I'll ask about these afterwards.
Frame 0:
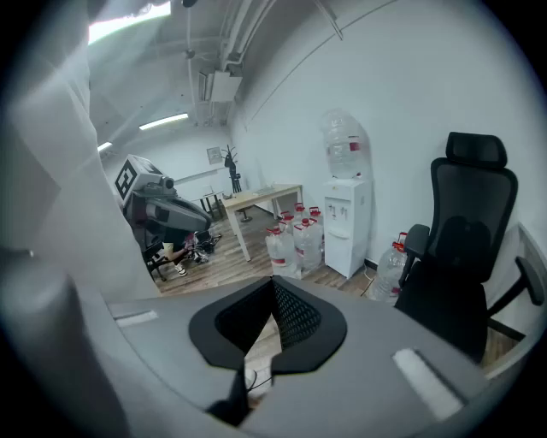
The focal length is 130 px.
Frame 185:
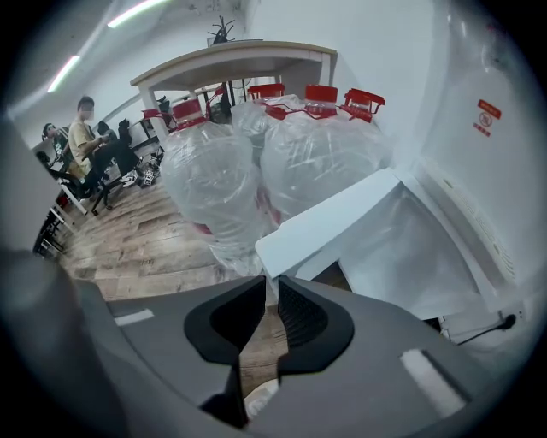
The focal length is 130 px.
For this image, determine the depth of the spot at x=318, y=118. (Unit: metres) Looks like 0.18 metres.
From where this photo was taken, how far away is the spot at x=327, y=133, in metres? The camera is 0.18 metres from the spot at x=327, y=133.
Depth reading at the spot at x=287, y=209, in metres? I'd say 0.30 metres.
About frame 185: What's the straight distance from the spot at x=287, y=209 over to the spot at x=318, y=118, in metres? I get 0.20 metres.
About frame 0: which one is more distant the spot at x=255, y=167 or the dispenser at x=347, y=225 The spot at x=255, y=167 is further.
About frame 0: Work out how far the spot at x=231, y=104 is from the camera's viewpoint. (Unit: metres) The camera is 3.06 metres from the spot at x=231, y=104.
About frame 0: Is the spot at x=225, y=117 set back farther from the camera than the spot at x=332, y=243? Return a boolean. True
